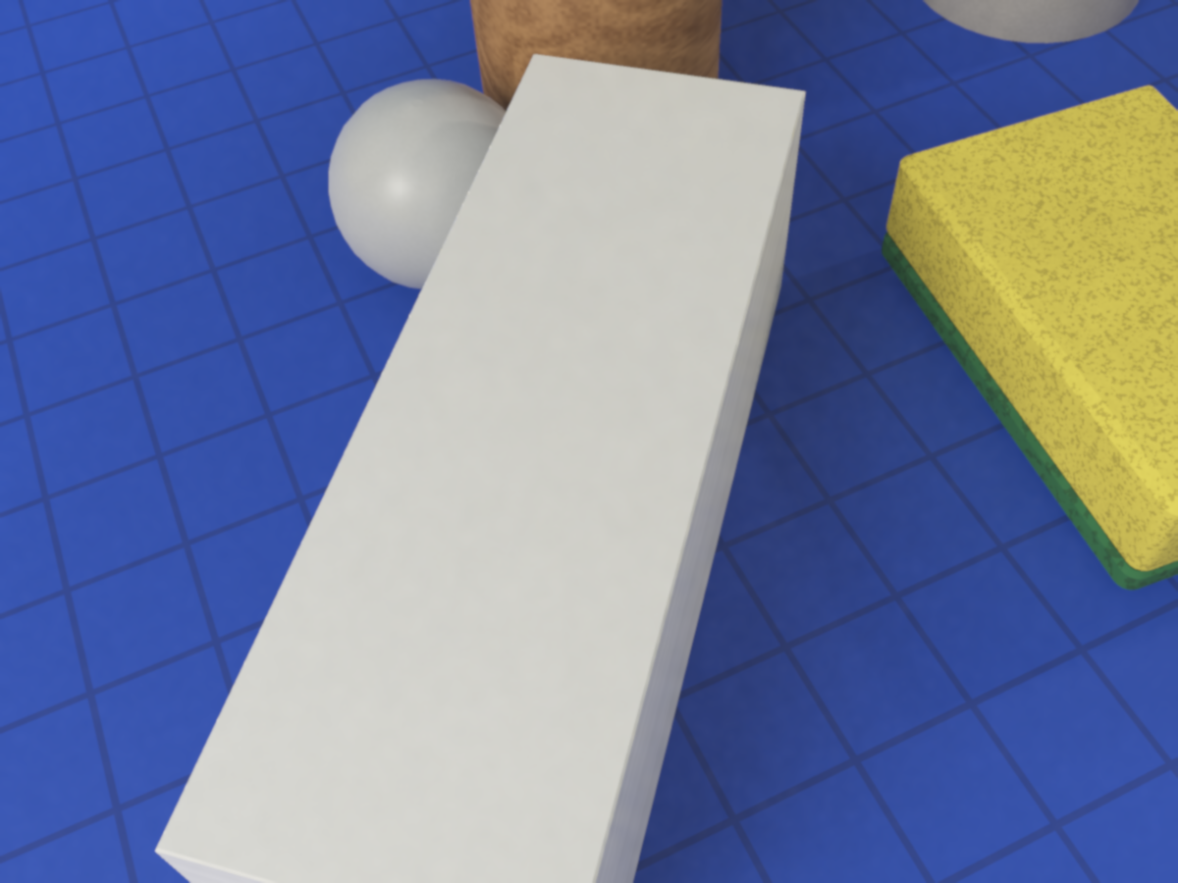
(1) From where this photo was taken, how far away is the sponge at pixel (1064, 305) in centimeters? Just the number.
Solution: 21
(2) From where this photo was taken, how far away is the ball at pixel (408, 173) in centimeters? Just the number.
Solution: 23
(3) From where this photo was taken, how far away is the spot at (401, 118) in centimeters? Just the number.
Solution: 23
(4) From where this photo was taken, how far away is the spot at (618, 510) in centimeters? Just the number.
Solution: 16
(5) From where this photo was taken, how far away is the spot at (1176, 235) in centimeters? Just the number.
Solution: 22
